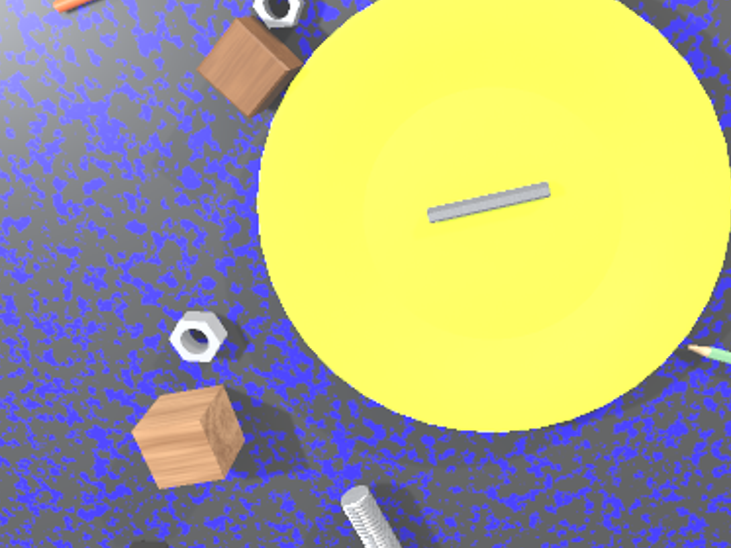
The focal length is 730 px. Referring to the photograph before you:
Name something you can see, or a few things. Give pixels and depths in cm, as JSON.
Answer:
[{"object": "block", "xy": [249, 65], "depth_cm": 35.8}, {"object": "plate", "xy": [475, 130], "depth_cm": 37.8}, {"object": "nut", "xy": [265, 8], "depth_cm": 37.1}]

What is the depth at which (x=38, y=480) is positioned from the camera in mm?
507

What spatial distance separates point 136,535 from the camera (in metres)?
0.51

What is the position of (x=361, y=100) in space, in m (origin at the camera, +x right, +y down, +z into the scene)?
(0.000, -0.084, 0.375)

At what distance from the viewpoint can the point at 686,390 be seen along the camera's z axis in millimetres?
413

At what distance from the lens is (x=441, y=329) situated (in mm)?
419

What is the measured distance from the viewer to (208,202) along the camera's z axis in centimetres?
41.9

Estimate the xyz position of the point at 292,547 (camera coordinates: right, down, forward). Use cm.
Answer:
(-5.0, 18.8, 49.8)

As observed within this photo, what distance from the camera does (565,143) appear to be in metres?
0.37

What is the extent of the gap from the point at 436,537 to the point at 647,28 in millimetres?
334

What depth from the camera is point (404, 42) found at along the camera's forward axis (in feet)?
1.18

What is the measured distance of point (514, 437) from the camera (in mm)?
442
